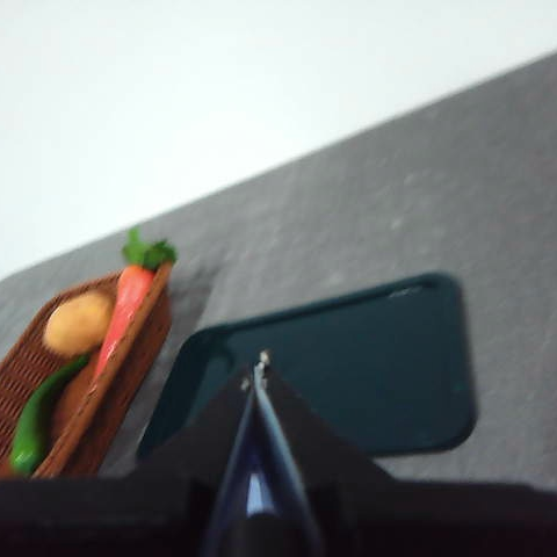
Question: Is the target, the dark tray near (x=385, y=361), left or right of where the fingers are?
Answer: right

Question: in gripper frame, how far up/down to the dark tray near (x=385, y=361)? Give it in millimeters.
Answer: 122 mm down

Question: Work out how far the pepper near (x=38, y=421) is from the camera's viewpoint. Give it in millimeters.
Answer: 492 mm

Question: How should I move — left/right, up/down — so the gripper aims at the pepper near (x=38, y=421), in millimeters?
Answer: 203 mm to the left / 233 mm down

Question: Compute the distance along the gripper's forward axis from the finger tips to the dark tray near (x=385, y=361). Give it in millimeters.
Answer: 227 mm

